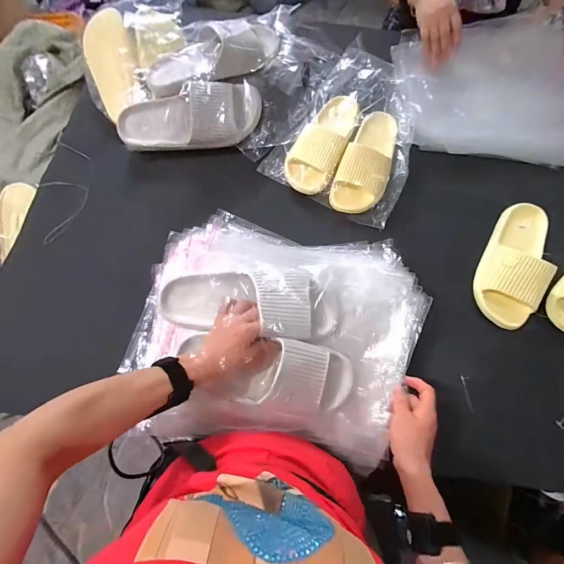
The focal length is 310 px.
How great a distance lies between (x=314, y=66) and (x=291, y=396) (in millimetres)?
741

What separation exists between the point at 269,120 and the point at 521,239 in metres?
0.564

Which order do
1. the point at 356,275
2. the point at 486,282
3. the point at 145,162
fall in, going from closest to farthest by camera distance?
the point at 356,275 → the point at 486,282 → the point at 145,162

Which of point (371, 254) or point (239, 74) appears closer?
point (371, 254)

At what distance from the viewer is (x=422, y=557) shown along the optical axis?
0.332 metres

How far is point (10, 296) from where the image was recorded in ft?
1.904

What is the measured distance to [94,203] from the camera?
25.33 inches

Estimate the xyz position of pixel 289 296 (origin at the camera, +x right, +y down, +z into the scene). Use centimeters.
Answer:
(1.2, 2.1, 46.3)

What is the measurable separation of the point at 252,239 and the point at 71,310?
423mm

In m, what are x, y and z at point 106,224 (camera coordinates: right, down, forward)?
(-0.364, -0.119, 0.639)

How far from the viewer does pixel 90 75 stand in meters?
0.655

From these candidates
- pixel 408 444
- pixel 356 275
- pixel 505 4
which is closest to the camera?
pixel 408 444

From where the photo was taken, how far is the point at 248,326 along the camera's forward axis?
42.7cm

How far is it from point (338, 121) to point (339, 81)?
0.336 feet

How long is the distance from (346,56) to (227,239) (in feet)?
1.639

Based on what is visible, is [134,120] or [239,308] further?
[134,120]

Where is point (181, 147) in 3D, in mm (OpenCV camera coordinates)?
(-206, -278, 634)

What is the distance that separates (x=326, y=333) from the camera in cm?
50.1

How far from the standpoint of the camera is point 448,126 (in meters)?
0.673

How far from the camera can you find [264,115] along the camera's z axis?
648 millimetres

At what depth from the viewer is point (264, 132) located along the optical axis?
649 millimetres
